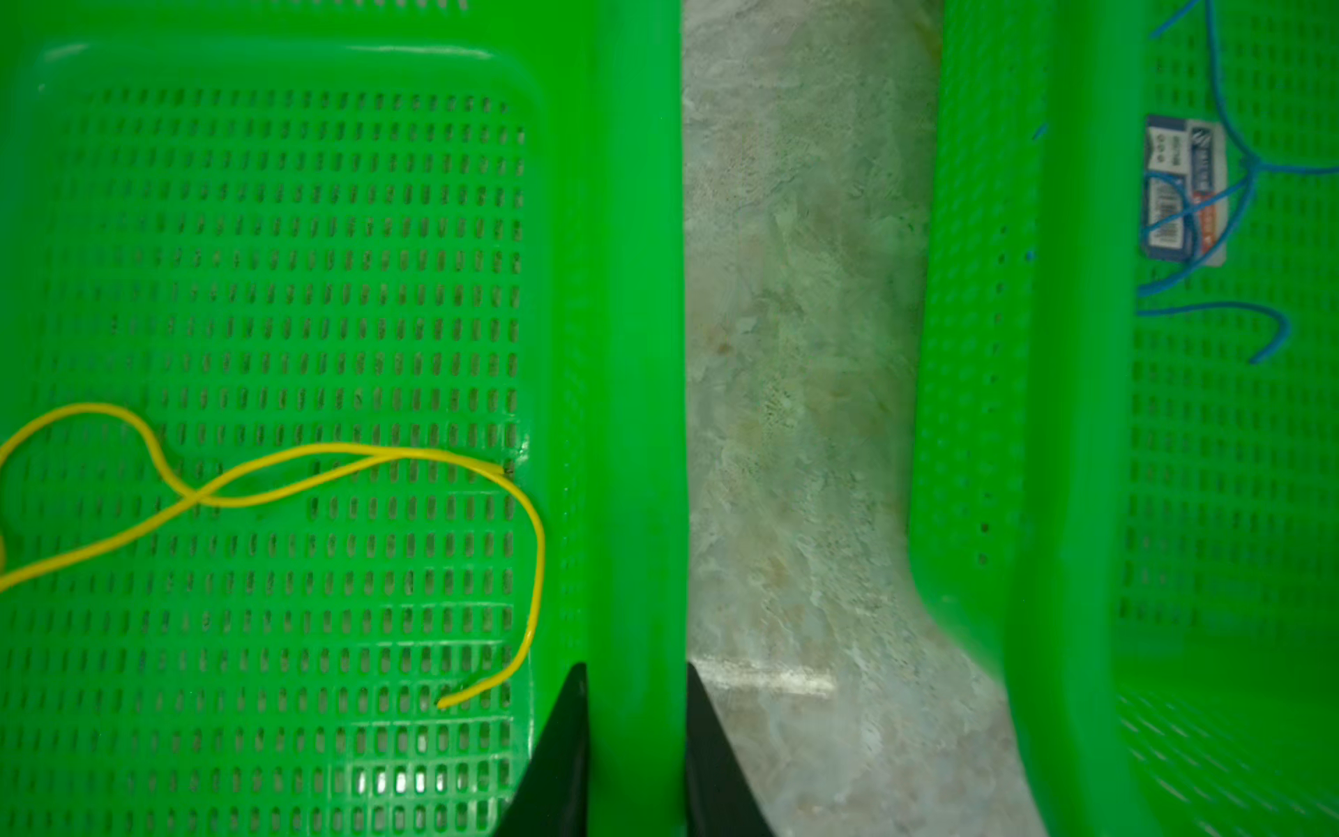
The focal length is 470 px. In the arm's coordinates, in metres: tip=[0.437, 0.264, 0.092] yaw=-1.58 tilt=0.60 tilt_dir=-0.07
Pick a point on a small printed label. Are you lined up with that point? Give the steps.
Small printed label: pixel (1188, 144)
Spot straight below the gripper: (643, 686)
Error right in the picture ≈ 0.220 m
Error up in the picture ≈ 0.166 m
Picture right, in the arm's axes = (cos(yaw), sin(yaw)) = (cos(-1.58), sin(-1.58)) = (-0.009, -1.000)
Picture up, in the arm's axes = (-sin(yaw), cos(yaw)) = (1.000, -0.009)
Move = error right * picture right + error up * picture up = 0.220 * (-0.009, -1.000) + 0.166 * (1.000, -0.009) = (0.164, -0.221) m
New position = tip + move = (0.437, 0.264) + (0.164, -0.221) = (0.601, 0.043) m
Length of the move = sqrt(0.164^2 + (-0.221)^2) = 0.275 m
Lined up (within 0.02 m)? 0.275 >= 0.02, so no
